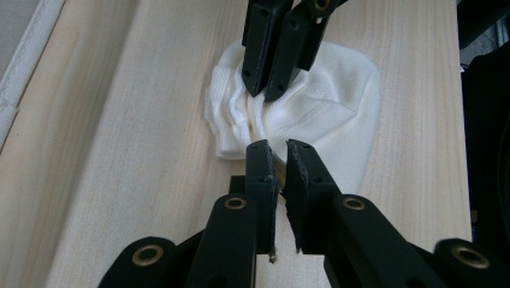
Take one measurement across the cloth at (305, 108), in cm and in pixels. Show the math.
True size ≈ 7.8 cm
Opposite edges: (211, 82), (376, 129)
Size in the image = √((376 - 211)² + (129 - 82)²) = 172 px
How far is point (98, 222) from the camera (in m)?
0.12
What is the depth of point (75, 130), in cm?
12.9
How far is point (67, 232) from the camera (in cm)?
11.9
